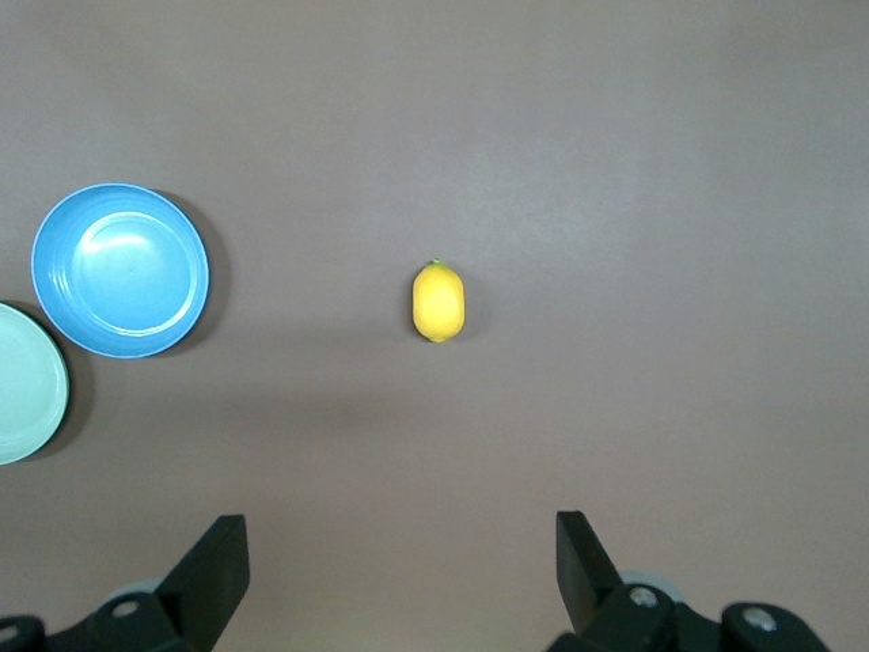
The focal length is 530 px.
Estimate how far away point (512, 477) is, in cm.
65.2
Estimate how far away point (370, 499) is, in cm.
65.2
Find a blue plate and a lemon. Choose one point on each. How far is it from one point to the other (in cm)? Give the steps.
Blue plate: pixel (121, 272), depth ≈ 60.4 cm
Lemon: pixel (437, 302), depth ≈ 56.7 cm
Difference in the image plane ≈ 36.8 cm
Depth difference = 60.4 - 56.7 = 3.7 cm
Straight-line distance = √(difference in the image plane² + depth difference²) = √(36.8² + 3.7²) = 37.0 cm
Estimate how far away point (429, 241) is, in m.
0.615
